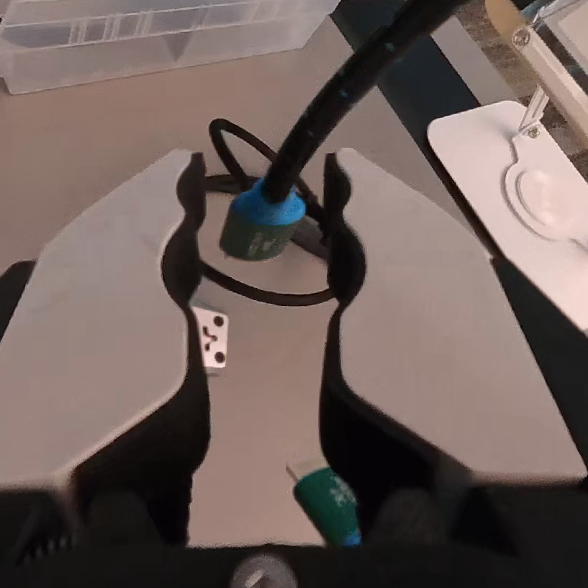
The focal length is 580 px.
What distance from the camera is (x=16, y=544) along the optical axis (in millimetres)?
62

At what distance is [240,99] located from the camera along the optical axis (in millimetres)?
464

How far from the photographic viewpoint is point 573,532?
65 millimetres

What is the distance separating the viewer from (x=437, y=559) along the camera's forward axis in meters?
0.058

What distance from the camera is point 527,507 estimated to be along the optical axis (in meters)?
0.067

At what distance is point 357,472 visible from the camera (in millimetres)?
79
